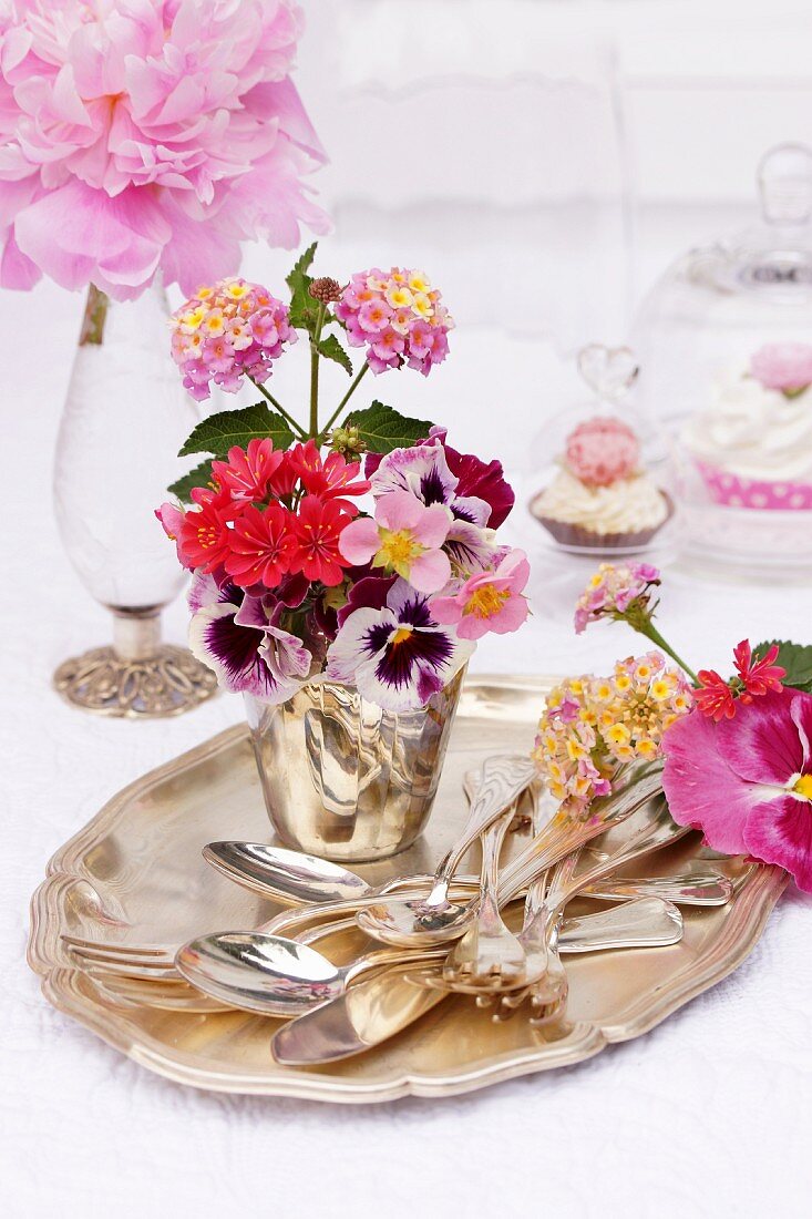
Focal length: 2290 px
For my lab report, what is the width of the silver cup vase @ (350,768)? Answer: 6.4 cm
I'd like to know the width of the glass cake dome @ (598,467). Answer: 6.3 cm
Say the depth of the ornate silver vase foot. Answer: 99.8 cm
